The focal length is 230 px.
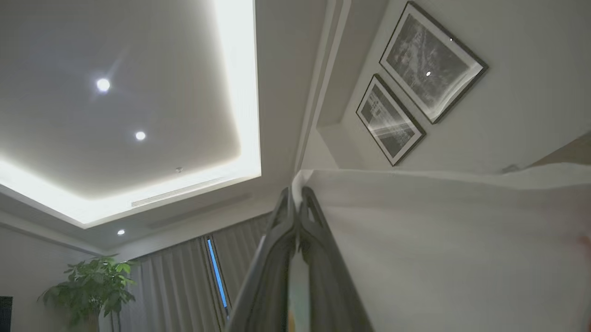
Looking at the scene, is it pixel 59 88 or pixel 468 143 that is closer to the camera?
pixel 468 143

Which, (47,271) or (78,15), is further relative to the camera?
(47,271)

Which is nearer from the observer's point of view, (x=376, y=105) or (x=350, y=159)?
(x=376, y=105)

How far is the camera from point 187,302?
3.025m

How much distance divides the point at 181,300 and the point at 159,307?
0.287 m

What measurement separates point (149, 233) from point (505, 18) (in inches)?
165.56

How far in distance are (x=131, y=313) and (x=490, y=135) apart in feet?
13.553

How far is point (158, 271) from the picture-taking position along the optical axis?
3150 mm

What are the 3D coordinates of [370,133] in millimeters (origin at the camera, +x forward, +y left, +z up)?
(1915, -640, 360)

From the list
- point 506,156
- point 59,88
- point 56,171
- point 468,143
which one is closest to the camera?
point 506,156

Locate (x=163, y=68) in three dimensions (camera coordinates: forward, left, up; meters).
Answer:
(1.612, 0.961, 0.787)

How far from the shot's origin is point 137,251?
318.4 centimetres

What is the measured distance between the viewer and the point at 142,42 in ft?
4.672

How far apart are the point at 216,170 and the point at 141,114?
1181 millimetres

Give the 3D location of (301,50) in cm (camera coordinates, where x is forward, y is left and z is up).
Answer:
(178.1, -4.5, 99.8)

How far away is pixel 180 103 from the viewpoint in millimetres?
1910

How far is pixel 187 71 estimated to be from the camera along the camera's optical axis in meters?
1.699

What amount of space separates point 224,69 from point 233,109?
1.485 ft

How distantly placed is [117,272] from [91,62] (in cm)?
224.8

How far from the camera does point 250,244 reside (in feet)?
11.479

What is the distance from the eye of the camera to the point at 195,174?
2807 millimetres

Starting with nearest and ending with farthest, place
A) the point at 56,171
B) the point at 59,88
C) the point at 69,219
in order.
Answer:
1. the point at 59,88
2. the point at 56,171
3. the point at 69,219

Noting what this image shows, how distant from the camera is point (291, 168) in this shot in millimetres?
3322
